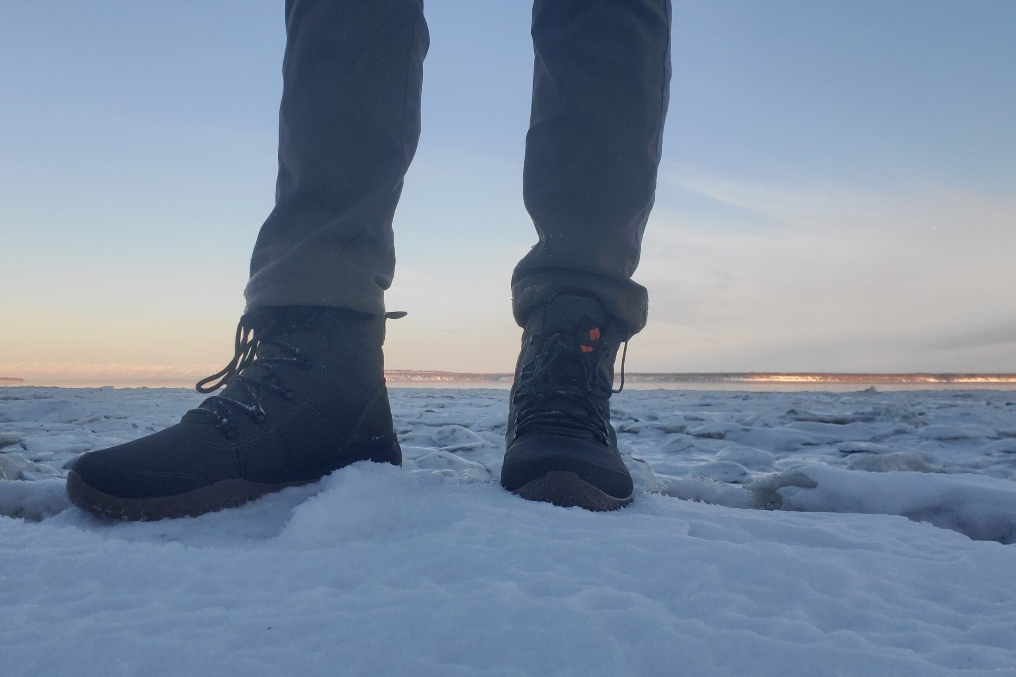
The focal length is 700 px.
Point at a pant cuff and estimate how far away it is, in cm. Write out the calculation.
Pixel: (582, 285)
Opposite edges: (511, 287), (648, 302)
Size in the image = √((648 - 511)² + (302 - 287)²) = 138 px
Physical size ≈ 13.9 cm
Depth = focal length × physical size / size in the image = 700 × 13.9 / 138 = 70.5 cm
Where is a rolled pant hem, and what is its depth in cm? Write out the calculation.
Pixel: (315, 294)
Opposite edges: (244, 291), (383, 297)
Size in the image = √((383 - 244)² + (297 - 291)²) = 139 px
Physical size ≈ 13.2 cm
Depth = focal length × physical size / size in the image = 700 × 13.2 / 139 = 66.5 cm
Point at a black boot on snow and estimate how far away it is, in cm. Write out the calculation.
Pixel: (256, 422)
Opposite edges: (82, 507), (381, 355)
Size in the image = √((381 - 82)² + (507 - 355)²) = 335 px
Physical size ≈ 30.0 cm
Depth = focal length × physical size / size in the image = 700 × 30.0 / 335 = 62.7 cm
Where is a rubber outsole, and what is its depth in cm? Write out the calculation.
Pixel: (169, 503)
Opposite edges: (73, 503), (315, 481)
Size in the image = √((315 - 73)² + (503 - 481)²) = 243 px
Physical size ≈ 18.8 cm
Depth = focal length × physical size / size in the image = 700 × 18.8 / 243 = 54.2 cm
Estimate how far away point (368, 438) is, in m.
0.686
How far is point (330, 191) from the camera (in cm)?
66.9
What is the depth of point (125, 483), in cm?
52.8
